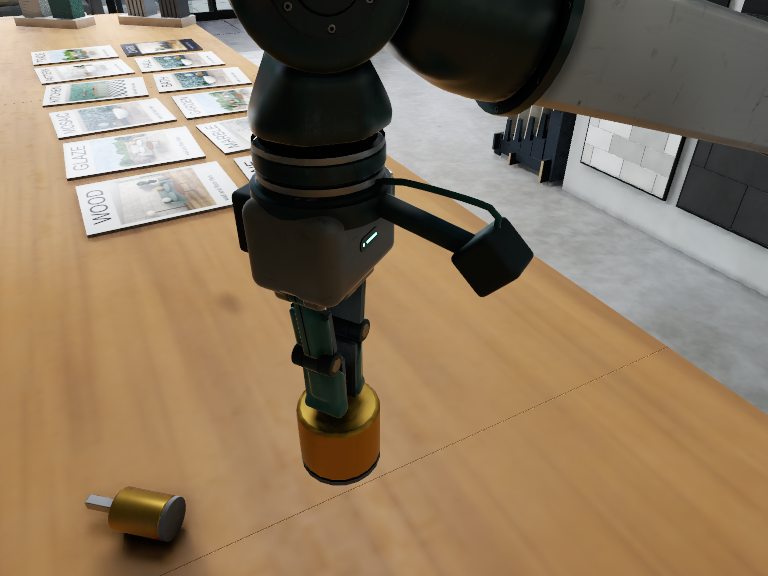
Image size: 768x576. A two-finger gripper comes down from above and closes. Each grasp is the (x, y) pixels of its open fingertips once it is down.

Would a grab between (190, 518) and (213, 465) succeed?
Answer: No

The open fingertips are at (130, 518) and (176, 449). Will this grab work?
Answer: No

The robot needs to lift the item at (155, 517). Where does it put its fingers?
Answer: [[135, 574], [164, 480]]

